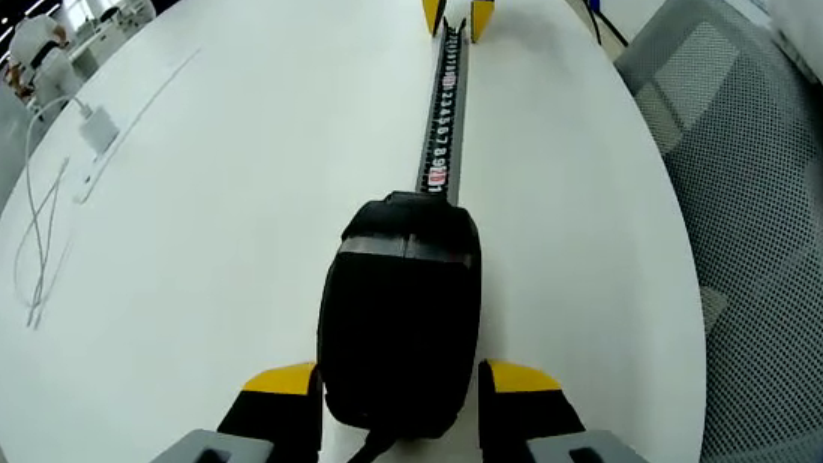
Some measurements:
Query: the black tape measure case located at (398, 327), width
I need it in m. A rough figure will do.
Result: I'd put it at 0.04 m.
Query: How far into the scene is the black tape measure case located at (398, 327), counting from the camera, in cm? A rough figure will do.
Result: Looks like 7 cm.
